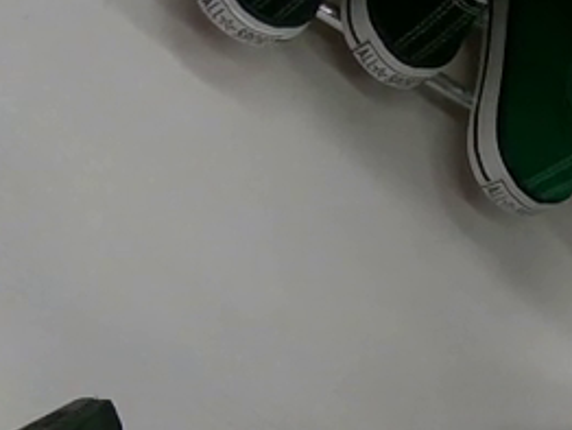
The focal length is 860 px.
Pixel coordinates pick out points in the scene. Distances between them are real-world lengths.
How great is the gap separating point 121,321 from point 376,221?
0.503ft

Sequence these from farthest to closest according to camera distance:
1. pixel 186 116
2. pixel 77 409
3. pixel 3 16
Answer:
pixel 186 116 > pixel 3 16 > pixel 77 409

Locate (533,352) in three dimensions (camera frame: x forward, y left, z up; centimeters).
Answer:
(49.0, -14.7, -8.1)

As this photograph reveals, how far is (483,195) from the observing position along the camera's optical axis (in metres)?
0.509

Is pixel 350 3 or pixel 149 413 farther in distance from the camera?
pixel 350 3

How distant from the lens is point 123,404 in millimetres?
371

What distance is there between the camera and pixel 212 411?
38.8cm

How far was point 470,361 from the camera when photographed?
0.466m

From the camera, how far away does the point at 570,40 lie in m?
0.456

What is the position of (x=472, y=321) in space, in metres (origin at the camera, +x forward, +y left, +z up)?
(0.475, -0.106, -0.061)

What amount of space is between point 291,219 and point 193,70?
87 mm

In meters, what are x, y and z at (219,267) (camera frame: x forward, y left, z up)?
(0.413, 0.031, -0.026)

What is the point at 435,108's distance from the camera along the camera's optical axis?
511 millimetres

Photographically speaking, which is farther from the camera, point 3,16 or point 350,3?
point 350,3

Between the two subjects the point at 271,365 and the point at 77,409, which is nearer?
the point at 77,409

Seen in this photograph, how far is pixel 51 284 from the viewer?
37.3 cm

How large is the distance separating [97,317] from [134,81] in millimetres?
115

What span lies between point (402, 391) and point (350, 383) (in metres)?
0.033

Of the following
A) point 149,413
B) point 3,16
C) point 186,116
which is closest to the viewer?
point 149,413

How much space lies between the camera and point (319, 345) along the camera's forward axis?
42.4 centimetres

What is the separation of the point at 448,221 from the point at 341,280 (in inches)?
3.36

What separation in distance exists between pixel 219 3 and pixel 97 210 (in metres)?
0.106

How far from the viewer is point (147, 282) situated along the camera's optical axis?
0.393 meters
